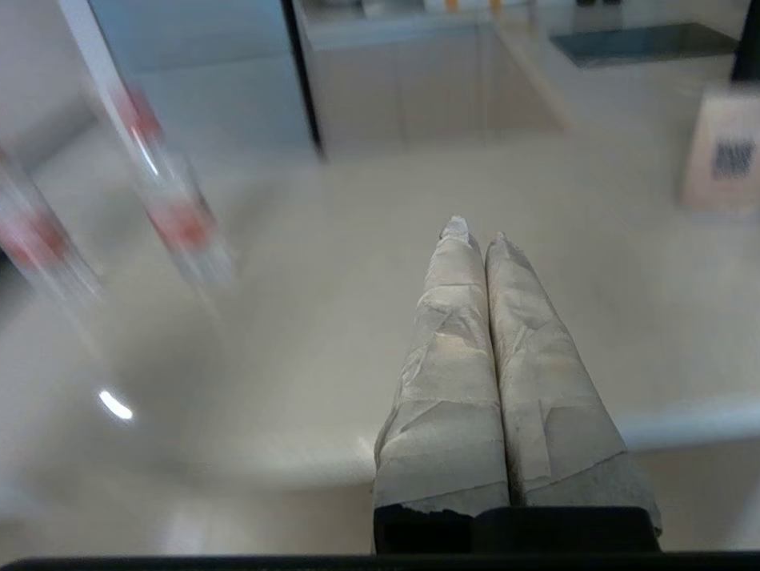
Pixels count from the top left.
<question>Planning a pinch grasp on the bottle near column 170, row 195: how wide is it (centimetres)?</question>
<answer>5.8</answer>
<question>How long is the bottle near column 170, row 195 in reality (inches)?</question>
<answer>8.5</answer>
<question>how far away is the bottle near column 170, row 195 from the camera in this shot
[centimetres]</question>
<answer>54.5</answer>
